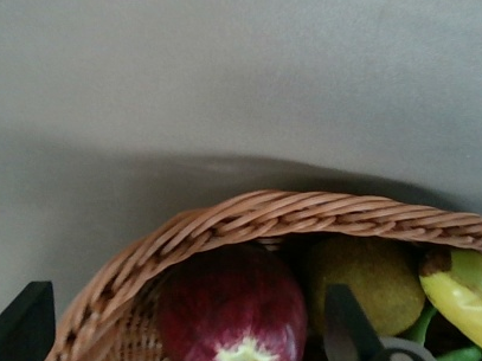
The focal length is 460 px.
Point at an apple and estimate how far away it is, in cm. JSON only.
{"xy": [232, 343], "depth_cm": 18.5}
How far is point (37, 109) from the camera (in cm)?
23.7
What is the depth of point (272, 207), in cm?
19.9
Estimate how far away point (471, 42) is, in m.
0.25
